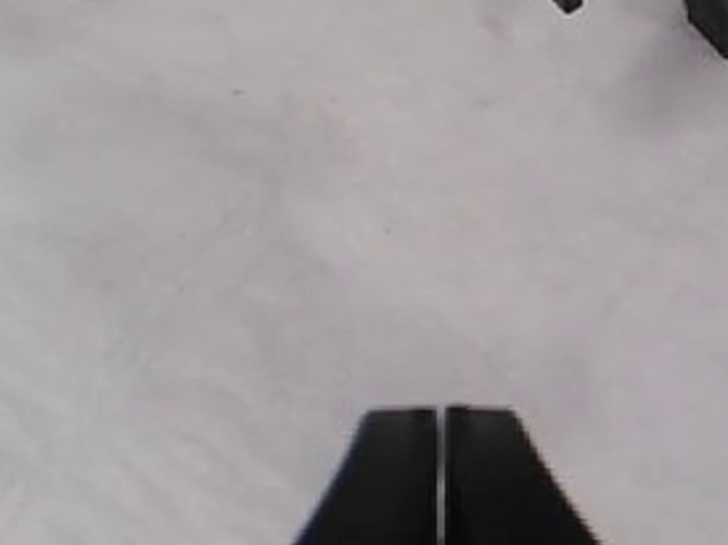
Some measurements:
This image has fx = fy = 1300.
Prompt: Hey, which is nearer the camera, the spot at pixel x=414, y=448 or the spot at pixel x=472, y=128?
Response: The spot at pixel x=414, y=448.

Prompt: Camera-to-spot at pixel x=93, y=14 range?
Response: ~41.1cm.

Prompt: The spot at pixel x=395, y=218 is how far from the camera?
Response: ~37.7cm.

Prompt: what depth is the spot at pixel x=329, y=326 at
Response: ~36.9cm.

